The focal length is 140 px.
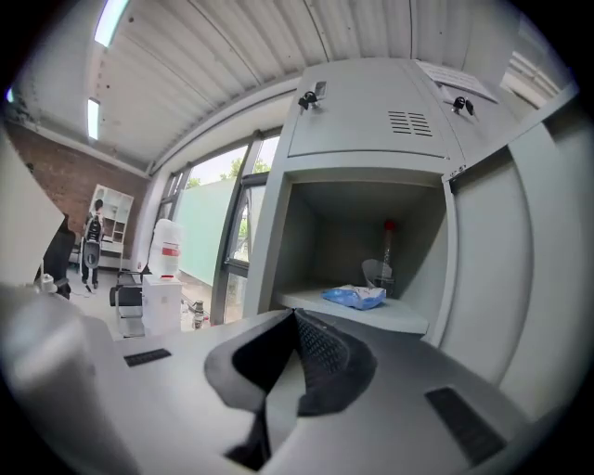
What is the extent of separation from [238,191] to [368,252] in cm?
126.7

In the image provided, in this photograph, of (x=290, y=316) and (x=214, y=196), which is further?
(x=214, y=196)

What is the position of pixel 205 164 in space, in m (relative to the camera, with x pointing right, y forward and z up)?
(-1.465, 1.860, 1.186)

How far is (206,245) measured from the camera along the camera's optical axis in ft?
4.771

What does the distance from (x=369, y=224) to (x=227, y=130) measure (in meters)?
1.955

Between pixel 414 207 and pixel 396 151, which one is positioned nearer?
pixel 396 151

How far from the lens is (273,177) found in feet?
0.755

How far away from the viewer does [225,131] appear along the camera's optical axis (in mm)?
1404

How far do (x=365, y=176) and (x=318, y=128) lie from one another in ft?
0.412

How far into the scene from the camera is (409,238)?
29.2cm

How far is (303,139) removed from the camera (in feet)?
0.724

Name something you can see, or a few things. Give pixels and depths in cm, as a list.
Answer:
- red-capped bottle (388, 248): 39.5 cm
- packet (354, 295): 21.3 cm

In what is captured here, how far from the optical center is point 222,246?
1.225m

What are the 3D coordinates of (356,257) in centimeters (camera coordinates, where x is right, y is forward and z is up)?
(22.4, 50.2, -7.0)

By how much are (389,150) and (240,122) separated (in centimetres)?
182.5

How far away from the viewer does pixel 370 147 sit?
173mm

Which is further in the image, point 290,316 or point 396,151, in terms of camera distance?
point 396,151

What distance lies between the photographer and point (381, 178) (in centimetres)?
17.9
